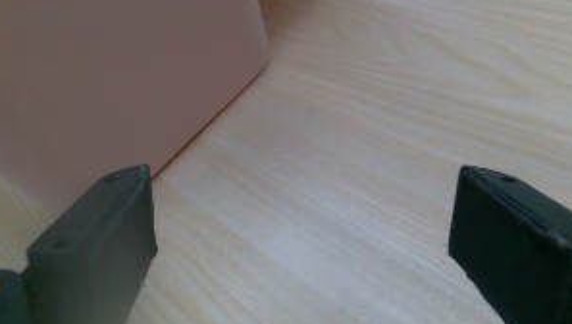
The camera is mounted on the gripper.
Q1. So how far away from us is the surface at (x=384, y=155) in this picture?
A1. 214 mm

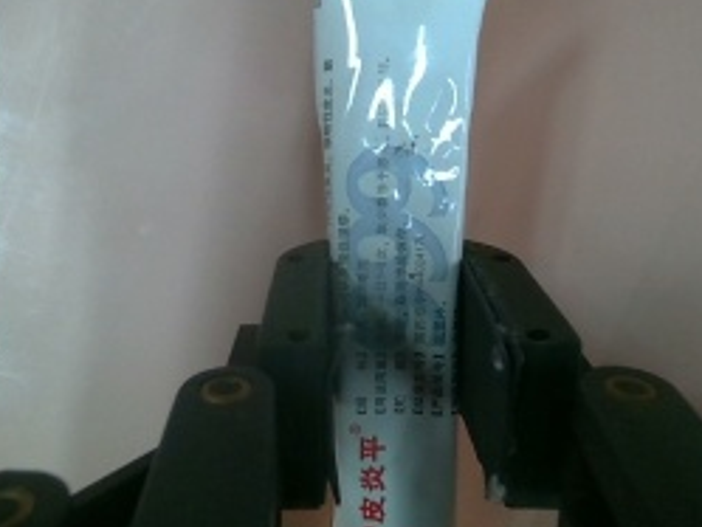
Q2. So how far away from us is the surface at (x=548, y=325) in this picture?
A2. 79 mm

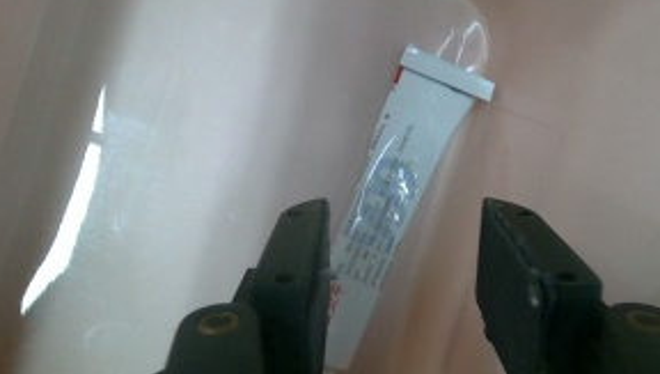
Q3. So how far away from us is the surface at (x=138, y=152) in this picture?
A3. 164 mm

